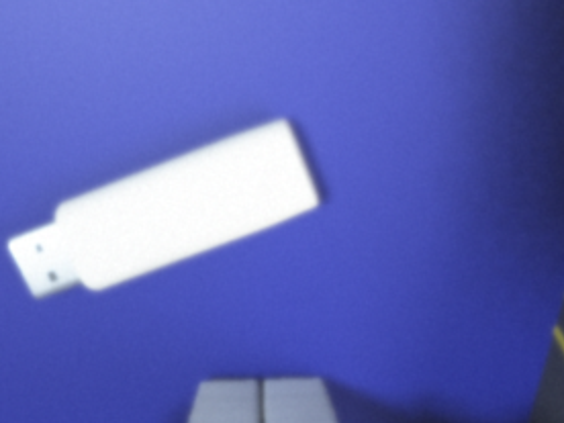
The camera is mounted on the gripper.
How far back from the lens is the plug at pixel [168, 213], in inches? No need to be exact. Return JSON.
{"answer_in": 4}
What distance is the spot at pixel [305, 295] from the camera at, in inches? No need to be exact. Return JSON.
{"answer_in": 4}
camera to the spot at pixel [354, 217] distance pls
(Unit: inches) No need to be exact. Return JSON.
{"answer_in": 4}
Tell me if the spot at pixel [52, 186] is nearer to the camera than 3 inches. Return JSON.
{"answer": false}
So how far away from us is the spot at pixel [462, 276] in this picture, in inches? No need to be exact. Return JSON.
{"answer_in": 4}
